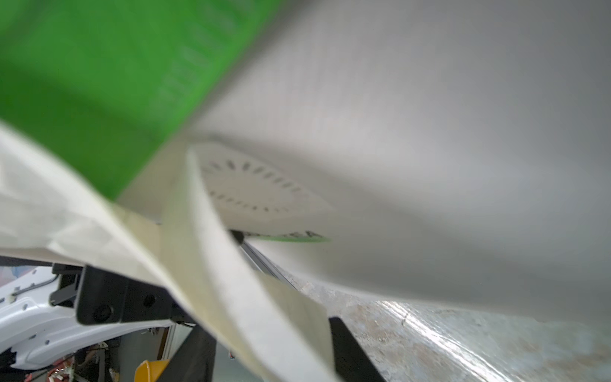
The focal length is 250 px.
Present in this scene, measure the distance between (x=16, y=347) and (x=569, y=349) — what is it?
53.1 centimetres

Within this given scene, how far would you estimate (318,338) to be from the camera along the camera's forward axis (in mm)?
73

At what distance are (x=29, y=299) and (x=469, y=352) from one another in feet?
1.283

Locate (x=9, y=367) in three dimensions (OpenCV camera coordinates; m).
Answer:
(-0.383, 0.214, 0.282)

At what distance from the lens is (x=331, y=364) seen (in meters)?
0.067

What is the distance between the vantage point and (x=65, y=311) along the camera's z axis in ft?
0.737

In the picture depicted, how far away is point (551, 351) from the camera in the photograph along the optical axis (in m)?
0.190

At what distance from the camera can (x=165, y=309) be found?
0.464ft

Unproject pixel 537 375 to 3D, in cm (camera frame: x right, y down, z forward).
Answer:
(15.6, 11.6, 19.3)

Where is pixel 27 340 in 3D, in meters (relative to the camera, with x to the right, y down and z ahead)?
(-0.335, 0.168, 0.264)

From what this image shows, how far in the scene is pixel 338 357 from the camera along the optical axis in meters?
0.073

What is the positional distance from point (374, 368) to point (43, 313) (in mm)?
318

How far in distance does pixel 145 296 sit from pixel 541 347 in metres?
0.261

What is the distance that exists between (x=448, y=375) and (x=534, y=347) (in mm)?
67

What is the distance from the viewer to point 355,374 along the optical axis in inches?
2.62

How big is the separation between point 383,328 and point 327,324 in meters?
0.223

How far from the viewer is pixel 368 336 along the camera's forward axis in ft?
0.930

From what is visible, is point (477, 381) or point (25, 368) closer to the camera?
point (477, 381)

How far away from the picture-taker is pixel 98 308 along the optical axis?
0.111m
